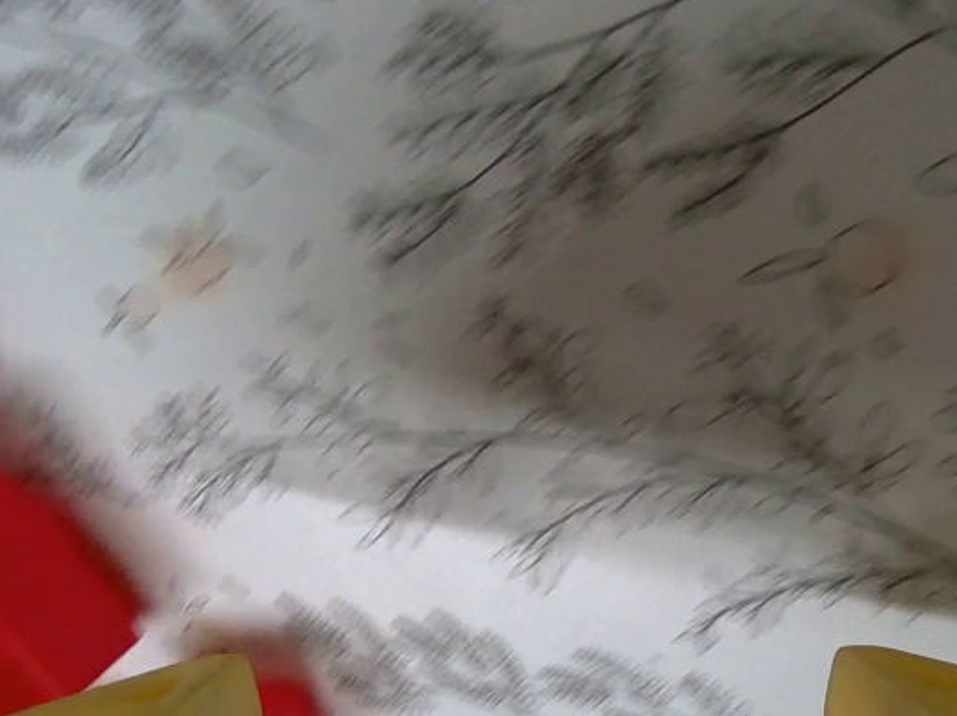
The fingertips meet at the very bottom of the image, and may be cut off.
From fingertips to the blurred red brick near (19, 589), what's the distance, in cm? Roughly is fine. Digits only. 9
